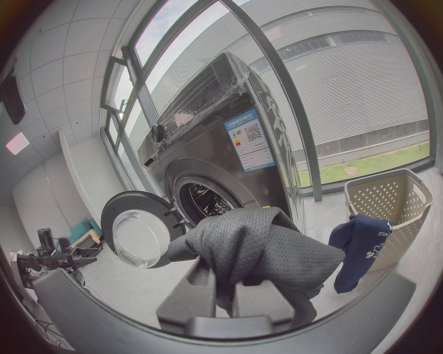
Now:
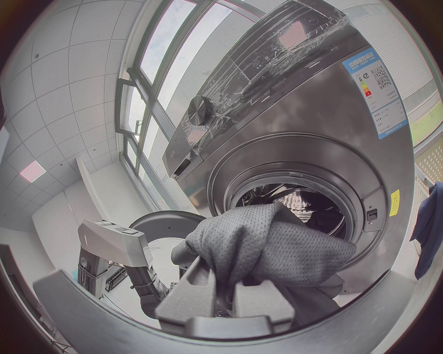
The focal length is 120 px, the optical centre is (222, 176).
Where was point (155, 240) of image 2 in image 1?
[123, 212]
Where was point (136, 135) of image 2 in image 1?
[120, 112]
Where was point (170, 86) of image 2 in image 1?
[158, 73]
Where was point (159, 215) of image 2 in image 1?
[130, 193]
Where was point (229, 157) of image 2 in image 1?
[173, 163]
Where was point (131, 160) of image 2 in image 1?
[111, 136]
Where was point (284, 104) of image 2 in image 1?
[195, 143]
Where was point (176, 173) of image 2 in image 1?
[145, 164]
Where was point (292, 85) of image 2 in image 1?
[198, 134]
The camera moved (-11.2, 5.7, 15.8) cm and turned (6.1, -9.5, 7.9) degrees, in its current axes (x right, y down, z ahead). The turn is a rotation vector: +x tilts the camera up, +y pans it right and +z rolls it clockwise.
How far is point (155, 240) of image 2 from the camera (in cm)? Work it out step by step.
Same point in image 1: (123, 212)
Lens distortion: too large to triangulate
Depth by eye ~ 33.0 cm
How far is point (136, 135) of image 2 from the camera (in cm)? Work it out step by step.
Same point in image 1: (120, 112)
Lens distortion: too large to triangulate
Depth by eye ~ 214.7 cm
